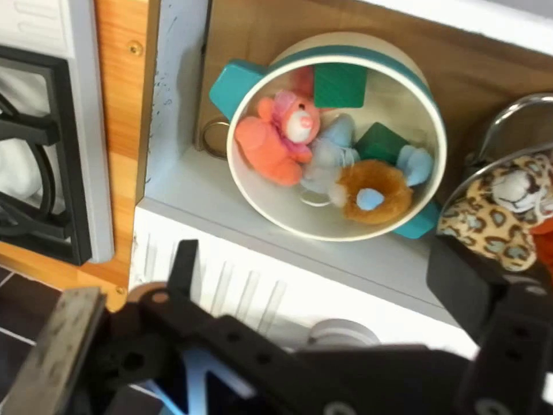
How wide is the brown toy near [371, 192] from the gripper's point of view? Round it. around 4 centimeters
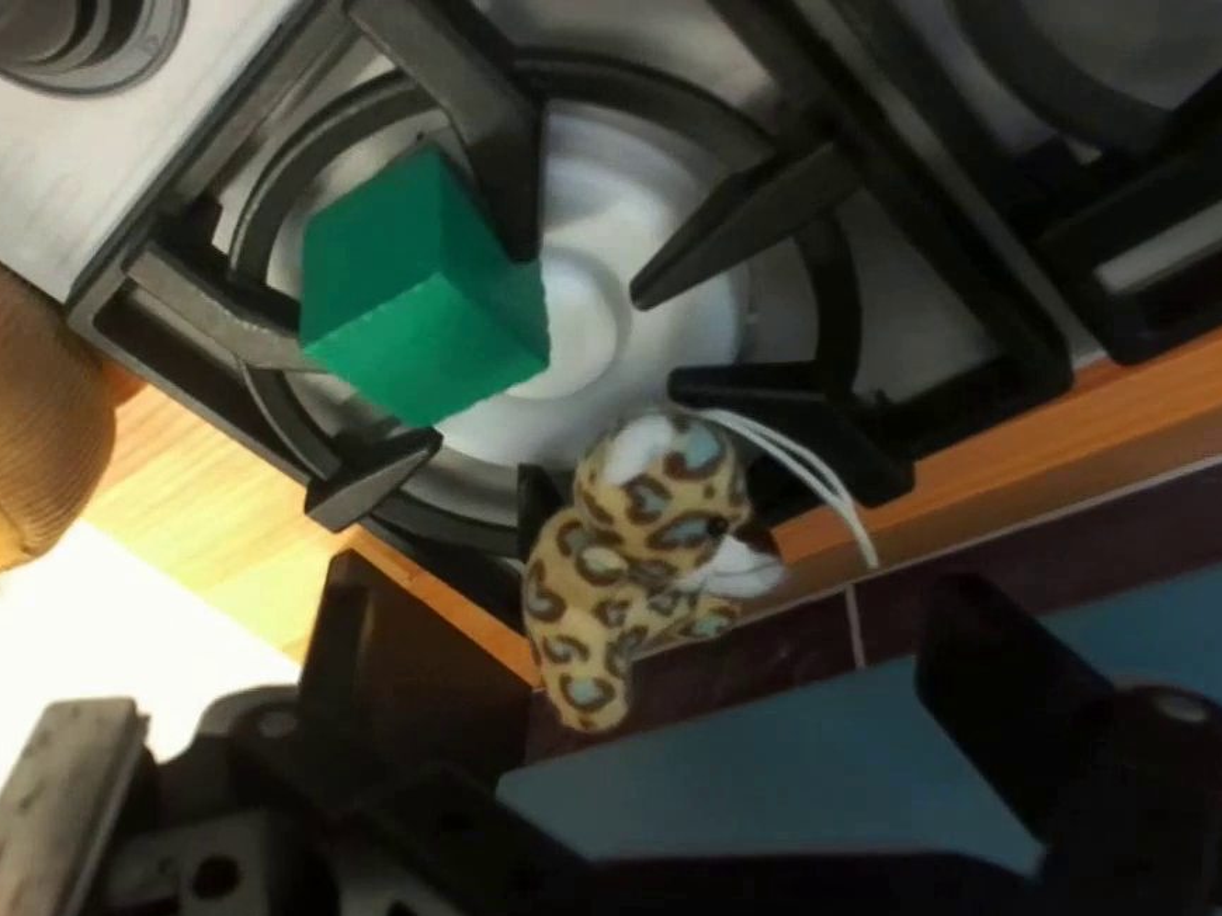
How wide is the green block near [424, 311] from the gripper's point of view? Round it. around 3 centimeters
